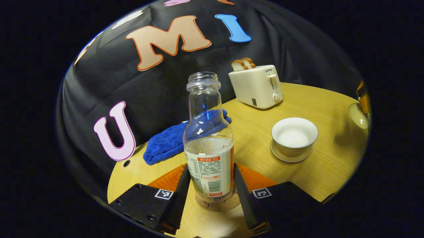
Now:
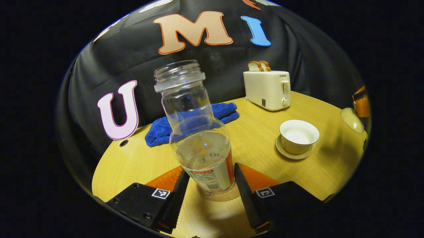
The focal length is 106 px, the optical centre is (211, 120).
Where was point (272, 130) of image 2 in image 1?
[267, 131]
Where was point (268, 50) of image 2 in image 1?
[249, 45]
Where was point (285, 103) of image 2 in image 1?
[276, 98]
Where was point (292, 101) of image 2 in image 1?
[285, 94]
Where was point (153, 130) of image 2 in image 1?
[149, 148]
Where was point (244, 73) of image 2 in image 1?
[229, 74]
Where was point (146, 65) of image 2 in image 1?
[130, 84]
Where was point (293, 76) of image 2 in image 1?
[281, 67]
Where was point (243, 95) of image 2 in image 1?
[234, 96]
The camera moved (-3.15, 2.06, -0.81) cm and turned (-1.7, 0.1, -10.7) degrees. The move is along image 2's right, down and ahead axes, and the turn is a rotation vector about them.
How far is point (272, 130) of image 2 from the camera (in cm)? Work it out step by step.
Match in image 1: (267, 131)
Lens distortion: too large to triangulate
Depth by eye ~ 25.6 cm
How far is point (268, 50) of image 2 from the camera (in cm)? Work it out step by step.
Match in image 1: (249, 45)
Lens distortion: too large to triangulate
Depth by eye ~ 41.6 cm
